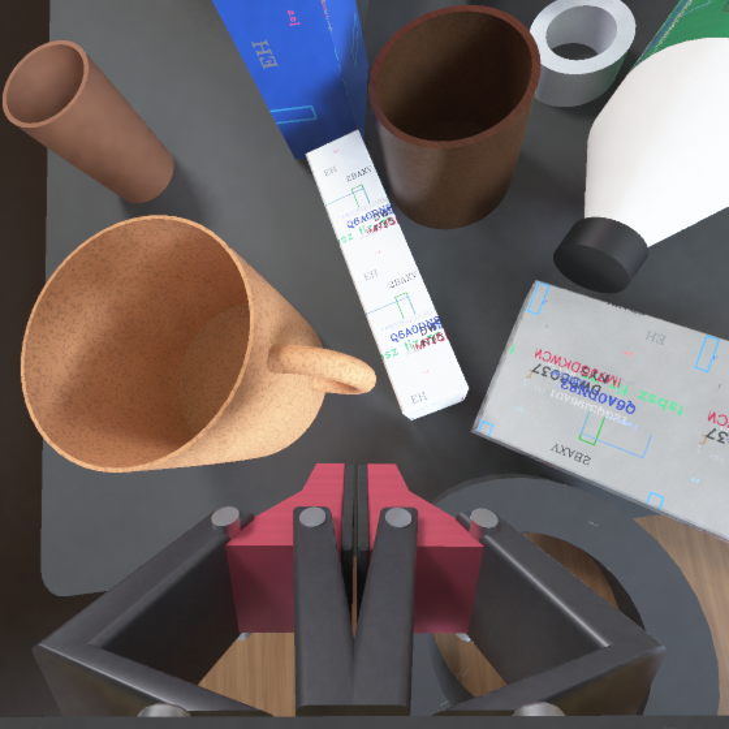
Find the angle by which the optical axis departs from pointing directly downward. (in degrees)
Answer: Around 16 degrees
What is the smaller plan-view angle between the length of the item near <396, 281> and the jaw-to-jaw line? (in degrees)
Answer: Around 70 degrees
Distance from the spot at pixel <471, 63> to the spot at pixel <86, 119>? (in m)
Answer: Around 0.18 m
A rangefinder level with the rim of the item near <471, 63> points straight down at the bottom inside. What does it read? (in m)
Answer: Around 0.06 m
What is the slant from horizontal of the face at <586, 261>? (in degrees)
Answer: Around 90 degrees
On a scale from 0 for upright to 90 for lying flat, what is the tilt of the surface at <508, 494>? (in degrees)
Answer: Around 90 degrees
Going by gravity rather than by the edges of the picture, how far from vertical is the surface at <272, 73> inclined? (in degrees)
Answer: Around 0 degrees
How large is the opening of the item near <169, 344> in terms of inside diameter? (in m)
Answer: Around 0.08 m
